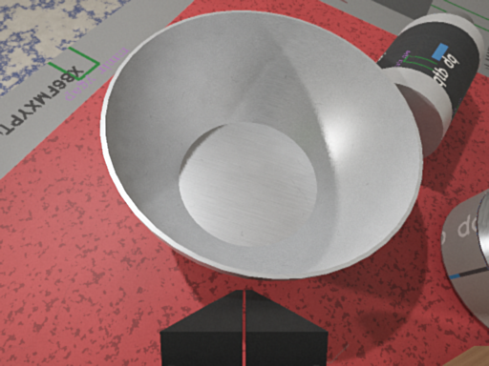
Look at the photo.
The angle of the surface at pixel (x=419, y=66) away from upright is 77 deg.
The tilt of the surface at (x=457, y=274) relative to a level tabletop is 90 deg.
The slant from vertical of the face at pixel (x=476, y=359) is 0 deg.
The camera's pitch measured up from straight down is 28 deg.
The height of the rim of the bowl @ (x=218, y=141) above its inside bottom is 5.8 cm.
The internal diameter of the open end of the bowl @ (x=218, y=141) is 13.0 cm.
